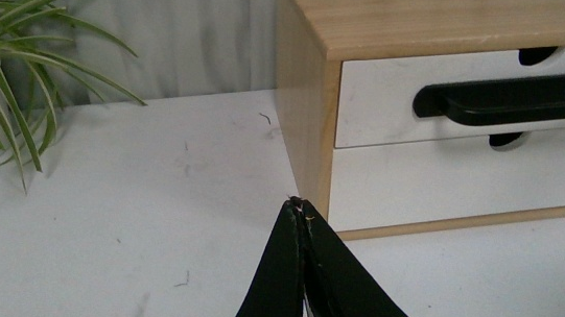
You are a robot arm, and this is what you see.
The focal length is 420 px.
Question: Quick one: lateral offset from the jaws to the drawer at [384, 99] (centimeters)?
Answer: 9.9 right

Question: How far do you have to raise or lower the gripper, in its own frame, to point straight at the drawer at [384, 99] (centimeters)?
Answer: 8.6 down

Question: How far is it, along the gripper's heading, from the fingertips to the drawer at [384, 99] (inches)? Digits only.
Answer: 8.3

